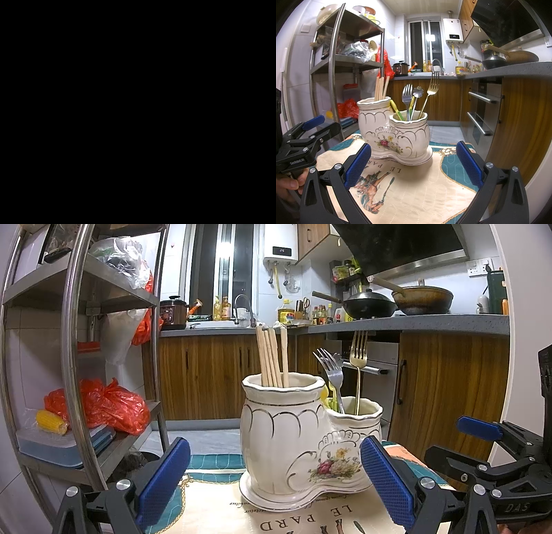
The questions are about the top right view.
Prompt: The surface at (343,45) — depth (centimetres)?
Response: 54.8 cm

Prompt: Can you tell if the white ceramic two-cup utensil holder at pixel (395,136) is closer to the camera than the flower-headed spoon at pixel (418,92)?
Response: yes

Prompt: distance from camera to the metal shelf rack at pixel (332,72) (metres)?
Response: 0.390 m

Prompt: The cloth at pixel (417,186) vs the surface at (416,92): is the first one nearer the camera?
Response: yes

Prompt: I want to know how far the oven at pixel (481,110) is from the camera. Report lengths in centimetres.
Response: 70.7 cm

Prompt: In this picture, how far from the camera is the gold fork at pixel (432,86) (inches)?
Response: 10.1 in

